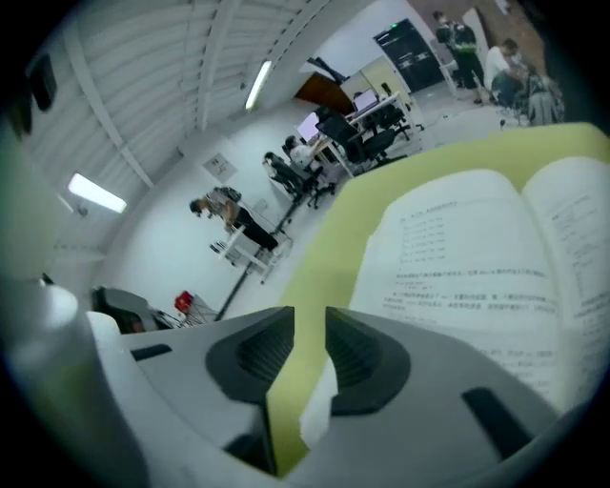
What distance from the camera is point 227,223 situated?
86.57 inches

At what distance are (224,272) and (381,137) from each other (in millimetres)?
3492

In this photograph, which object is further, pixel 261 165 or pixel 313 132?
pixel 261 165

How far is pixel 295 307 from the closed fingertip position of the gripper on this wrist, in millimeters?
137

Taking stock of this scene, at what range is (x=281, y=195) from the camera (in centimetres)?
346.3

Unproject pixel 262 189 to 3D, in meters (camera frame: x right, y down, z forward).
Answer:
(-1.035, -1.187, 3.178)

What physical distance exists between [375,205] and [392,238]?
97mm

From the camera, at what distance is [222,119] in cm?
259.6

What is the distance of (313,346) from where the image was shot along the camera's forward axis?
6.33 inches

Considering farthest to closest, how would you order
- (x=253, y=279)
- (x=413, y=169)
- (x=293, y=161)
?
1. (x=253, y=279)
2. (x=293, y=161)
3. (x=413, y=169)

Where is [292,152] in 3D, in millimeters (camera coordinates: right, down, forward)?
(-253, -1511, 2239)

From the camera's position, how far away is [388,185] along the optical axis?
26.5 cm

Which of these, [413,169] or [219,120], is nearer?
[413,169]

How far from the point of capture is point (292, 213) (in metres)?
3.51

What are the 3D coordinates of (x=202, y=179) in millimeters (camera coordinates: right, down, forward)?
(-2185, -1264, 2496)

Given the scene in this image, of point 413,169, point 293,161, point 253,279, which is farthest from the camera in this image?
point 253,279

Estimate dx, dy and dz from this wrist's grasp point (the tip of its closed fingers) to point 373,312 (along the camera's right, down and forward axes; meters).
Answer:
(0.081, 0.028, 0.037)

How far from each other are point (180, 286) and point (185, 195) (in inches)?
71.96

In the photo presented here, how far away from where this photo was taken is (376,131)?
1.44 metres

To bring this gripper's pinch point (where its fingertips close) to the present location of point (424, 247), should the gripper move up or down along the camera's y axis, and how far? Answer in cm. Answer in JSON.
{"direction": "up", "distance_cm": 4.4}

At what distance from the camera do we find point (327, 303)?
0.634 ft

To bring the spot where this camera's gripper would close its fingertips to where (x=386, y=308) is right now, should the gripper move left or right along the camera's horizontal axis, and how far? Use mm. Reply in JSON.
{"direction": "right", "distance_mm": 92}

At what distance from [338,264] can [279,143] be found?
4346 millimetres

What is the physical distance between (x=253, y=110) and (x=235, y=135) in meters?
1.21

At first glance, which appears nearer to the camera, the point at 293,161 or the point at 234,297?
the point at 293,161

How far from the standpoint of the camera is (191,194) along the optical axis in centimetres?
239.7

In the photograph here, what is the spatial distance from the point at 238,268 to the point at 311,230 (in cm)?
191.1
